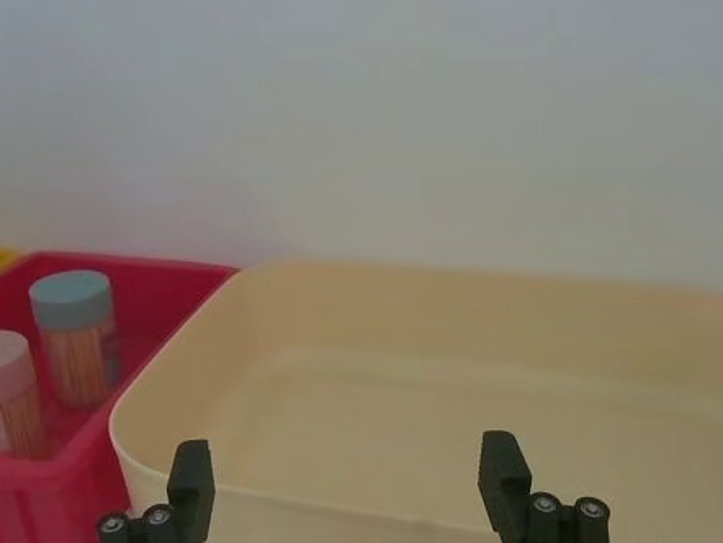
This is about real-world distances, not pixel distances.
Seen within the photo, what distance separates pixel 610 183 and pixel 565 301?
81mm

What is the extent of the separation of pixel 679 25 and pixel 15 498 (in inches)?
16.85

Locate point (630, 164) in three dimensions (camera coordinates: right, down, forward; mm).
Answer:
(169, -67, 422)

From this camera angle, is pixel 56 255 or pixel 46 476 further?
pixel 56 255

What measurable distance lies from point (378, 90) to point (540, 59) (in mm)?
101

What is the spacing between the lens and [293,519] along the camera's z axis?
23.2 cm

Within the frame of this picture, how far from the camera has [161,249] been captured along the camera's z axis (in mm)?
497

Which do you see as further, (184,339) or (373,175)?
(373,175)

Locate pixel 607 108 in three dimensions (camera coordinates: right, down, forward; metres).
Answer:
(0.150, -0.099, 0.413)

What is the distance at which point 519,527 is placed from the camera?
142 millimetres

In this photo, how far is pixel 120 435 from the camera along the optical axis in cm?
28.2

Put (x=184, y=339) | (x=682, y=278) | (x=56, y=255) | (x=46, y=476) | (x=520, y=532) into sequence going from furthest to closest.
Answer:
1. (x=56, y=255)
2. (x=682, y=278)
3. (x=184, y=339)
4. (x=46, y=476)
5. (x=520, y=532)

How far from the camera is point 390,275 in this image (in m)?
0.460

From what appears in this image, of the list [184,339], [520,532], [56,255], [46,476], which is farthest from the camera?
[56,255]

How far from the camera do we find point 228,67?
44.0 cm

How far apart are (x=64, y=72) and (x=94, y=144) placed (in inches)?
2.10

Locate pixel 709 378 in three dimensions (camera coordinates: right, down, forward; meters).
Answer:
(0.232, 0.072, 0.443)

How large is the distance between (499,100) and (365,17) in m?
0.099

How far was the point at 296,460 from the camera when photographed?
0.378 metres

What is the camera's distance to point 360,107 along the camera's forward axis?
1.430 feet

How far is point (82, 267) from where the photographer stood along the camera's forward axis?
0.482 meters

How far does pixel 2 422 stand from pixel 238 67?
268mm

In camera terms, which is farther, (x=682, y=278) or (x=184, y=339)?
(x=682, y=278)
